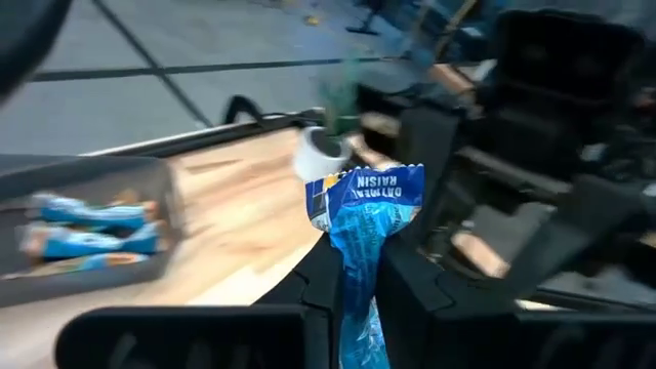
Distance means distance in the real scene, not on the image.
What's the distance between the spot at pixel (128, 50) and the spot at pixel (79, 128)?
0.83 m.
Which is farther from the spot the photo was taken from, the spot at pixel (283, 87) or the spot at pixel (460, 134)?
The spot at pixel (283, 87).
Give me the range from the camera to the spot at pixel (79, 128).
1.55 m.
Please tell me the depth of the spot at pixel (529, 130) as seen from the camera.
0.15 m.
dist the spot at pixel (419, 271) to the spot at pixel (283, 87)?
2.79 m.
